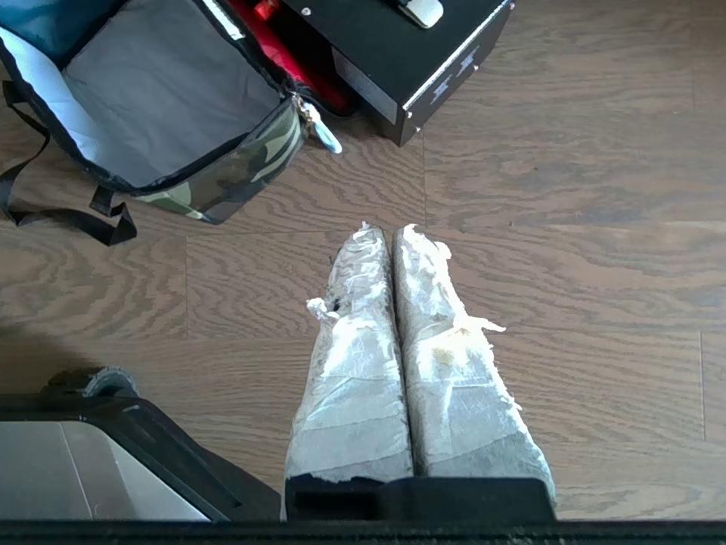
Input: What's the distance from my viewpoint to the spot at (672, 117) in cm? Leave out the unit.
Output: 58.3
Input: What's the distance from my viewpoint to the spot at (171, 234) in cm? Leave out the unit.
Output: 60.1
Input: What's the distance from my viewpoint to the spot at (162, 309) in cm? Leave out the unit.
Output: 60.0
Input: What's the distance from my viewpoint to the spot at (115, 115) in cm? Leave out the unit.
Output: 60.3
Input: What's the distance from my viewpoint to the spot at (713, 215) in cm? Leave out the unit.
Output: 57.9
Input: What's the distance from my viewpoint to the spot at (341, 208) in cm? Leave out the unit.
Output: 59.4
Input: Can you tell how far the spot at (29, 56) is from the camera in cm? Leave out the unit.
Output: 49.3
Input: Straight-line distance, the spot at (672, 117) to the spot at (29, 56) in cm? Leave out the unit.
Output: 71.8
